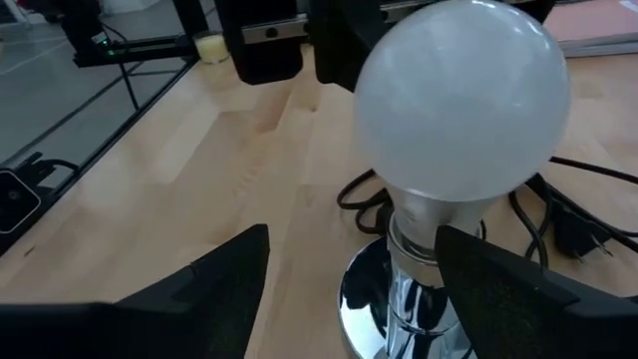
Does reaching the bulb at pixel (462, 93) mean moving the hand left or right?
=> right
